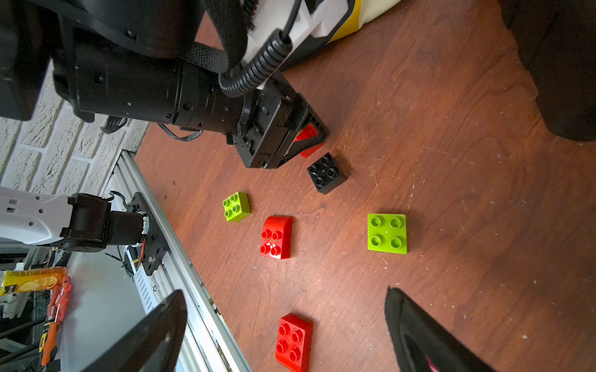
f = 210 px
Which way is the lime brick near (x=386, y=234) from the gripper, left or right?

right

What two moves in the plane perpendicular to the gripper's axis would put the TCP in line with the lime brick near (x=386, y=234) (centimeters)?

8.7 to the right and 3.3 down

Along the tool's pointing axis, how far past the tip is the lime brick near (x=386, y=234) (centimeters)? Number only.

8.5

